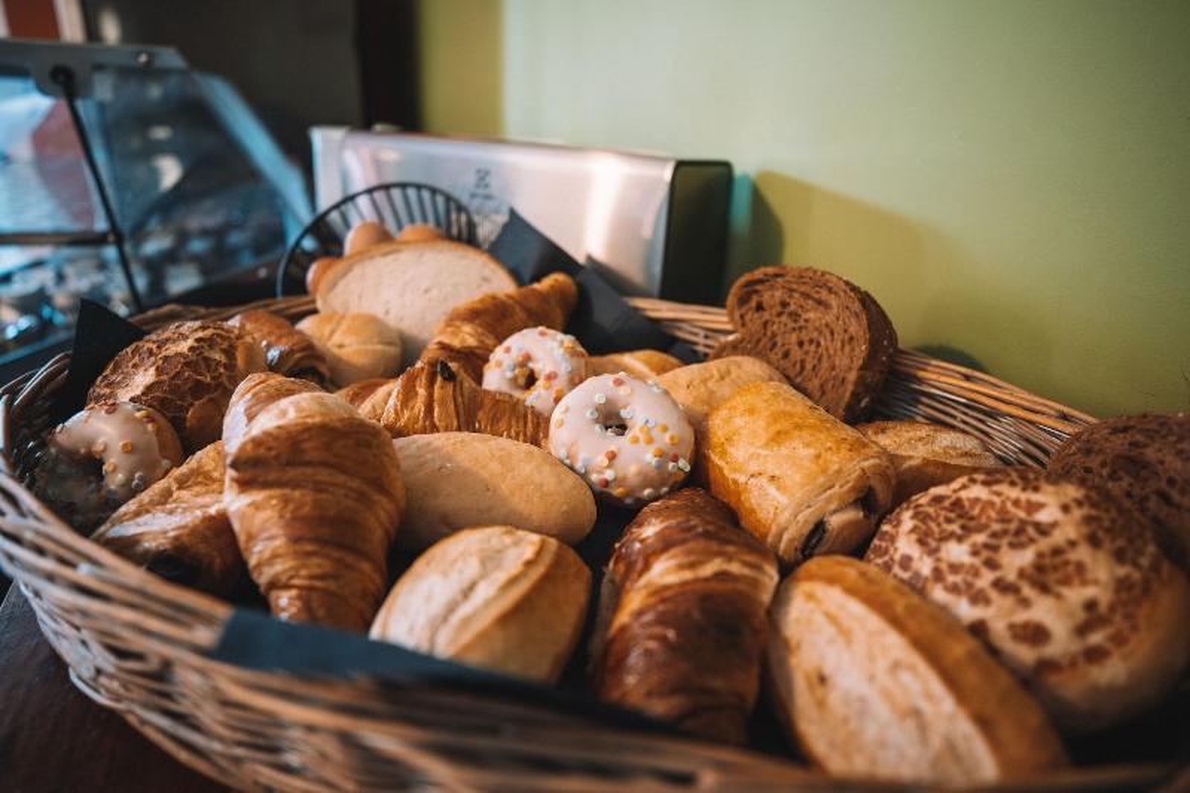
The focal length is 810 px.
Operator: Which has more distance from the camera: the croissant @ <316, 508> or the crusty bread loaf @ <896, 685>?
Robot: croissant
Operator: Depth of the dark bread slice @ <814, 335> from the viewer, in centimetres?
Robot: 55.9
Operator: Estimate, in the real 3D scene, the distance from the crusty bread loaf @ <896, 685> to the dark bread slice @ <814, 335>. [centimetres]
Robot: 29.5
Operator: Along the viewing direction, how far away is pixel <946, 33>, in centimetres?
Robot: 56.1
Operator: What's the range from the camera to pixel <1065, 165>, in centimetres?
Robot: 51.3
